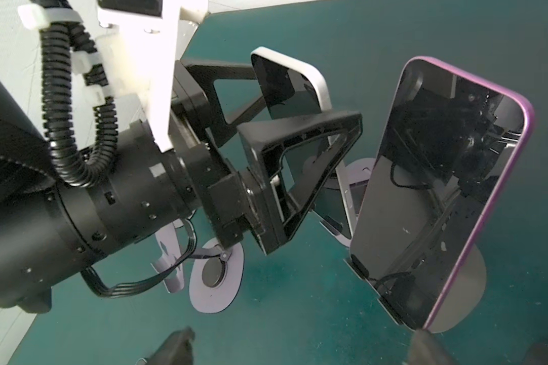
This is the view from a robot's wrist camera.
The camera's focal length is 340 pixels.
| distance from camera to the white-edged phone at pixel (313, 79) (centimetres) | 18.5 |
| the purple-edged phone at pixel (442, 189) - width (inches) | 2.9 |
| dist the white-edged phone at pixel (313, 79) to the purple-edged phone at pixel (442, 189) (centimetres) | 8.7 |
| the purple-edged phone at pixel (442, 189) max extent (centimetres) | 15.0 |
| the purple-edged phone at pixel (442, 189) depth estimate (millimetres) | 180 |
